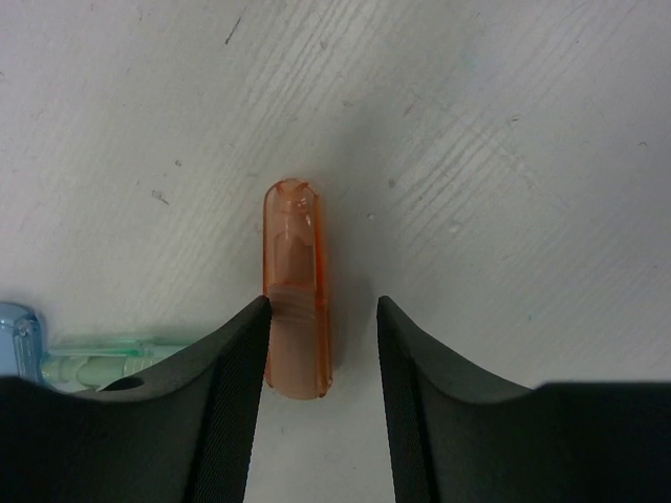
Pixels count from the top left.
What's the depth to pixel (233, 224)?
151 mm
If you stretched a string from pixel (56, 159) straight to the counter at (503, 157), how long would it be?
159 mm
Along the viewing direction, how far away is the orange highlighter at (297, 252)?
143 mm
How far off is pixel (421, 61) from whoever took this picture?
133 mm
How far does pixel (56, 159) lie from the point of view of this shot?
144 mm
